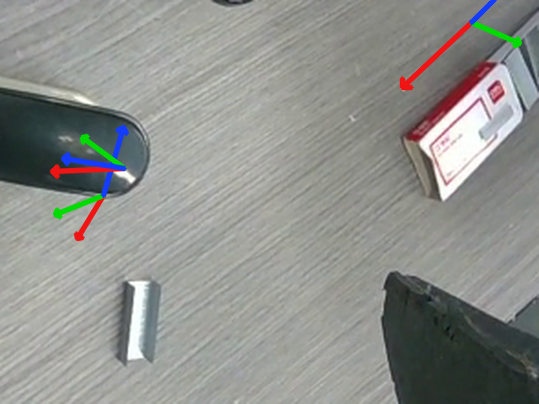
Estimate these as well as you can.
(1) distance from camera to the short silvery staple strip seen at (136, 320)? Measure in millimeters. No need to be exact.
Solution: 293mm
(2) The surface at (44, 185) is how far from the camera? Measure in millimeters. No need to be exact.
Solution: 207mm
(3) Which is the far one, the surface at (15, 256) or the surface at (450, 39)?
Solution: The surface at (450, 39)
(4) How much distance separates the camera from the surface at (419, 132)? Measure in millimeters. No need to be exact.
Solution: 365mm
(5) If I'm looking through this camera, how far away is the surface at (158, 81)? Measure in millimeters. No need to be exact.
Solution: 284mm
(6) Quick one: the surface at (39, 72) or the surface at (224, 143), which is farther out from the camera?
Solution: The surface at (224, 143)
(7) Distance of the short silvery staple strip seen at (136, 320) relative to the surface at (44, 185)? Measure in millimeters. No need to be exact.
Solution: 102mm
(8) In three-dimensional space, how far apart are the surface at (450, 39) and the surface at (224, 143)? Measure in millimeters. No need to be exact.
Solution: 143mm
